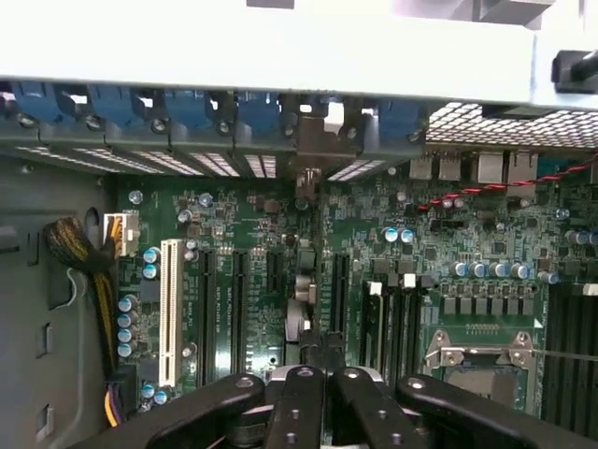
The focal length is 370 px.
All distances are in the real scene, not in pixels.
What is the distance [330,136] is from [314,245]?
0.375 feet

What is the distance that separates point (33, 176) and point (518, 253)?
0.270 meters

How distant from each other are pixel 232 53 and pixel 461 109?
0.098 metres

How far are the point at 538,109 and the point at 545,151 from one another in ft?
0.459

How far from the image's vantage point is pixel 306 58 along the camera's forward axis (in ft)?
0.250

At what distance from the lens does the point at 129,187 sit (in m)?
0.221

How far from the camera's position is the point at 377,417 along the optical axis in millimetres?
82

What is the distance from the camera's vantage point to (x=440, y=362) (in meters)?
0.232

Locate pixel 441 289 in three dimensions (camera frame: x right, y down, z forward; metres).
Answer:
(0.091, 0.039, 0.234)

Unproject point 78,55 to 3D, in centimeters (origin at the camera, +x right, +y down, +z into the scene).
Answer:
(-4.4, -3.5, 7.3)

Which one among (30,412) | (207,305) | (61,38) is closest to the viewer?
(61,38)

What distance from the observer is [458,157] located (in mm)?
214

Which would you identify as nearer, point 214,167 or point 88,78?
point 88,78

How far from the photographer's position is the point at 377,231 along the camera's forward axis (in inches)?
9.06

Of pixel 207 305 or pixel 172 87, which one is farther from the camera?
pixel 207 305

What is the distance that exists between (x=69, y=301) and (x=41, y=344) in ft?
0.080

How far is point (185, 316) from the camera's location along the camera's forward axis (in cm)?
22.4

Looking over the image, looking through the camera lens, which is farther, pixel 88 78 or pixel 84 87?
pixel 84 87

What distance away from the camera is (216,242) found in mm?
225

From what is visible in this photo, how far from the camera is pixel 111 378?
0.696 feet

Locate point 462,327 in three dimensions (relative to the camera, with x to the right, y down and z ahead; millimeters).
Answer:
(106, 64, 235)

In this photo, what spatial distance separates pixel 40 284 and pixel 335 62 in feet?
0.525

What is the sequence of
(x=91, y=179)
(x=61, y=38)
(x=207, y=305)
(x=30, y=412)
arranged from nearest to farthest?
1. (x=61, y=38)
2. (x=30, y=412)
3. (x=91, y=179)
4. (x=207, y=305)
